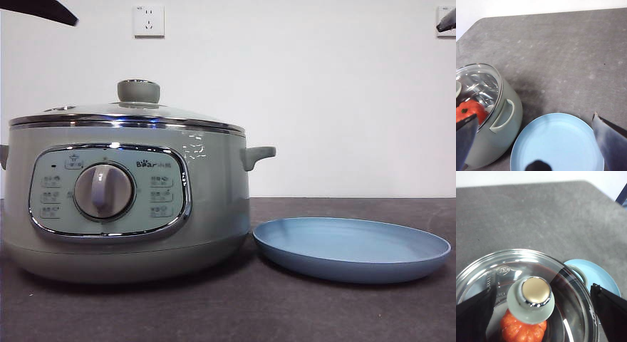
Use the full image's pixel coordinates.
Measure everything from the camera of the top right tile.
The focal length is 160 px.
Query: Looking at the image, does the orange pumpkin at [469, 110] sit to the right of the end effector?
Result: No
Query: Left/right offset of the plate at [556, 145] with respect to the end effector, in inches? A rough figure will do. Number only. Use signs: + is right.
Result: +2
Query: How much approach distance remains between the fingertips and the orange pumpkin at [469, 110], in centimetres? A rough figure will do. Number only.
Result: 24
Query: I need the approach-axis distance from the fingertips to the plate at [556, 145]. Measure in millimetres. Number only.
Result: 189
